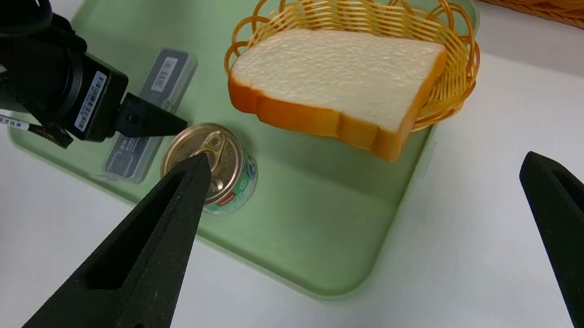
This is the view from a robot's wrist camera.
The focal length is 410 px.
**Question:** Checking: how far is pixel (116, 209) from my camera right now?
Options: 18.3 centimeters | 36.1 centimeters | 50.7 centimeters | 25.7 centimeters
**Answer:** 36.1 centimeters

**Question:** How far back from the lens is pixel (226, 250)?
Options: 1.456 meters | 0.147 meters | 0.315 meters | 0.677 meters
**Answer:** 0.315 meters

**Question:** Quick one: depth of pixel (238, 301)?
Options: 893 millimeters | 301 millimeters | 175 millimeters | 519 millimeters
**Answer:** 301 millimeters

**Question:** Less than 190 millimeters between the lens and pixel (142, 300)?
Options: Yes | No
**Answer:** Yes

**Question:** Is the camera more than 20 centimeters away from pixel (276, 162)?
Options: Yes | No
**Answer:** Yes

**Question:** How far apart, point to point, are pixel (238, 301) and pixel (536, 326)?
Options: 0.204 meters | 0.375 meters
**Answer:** 0.204 meters

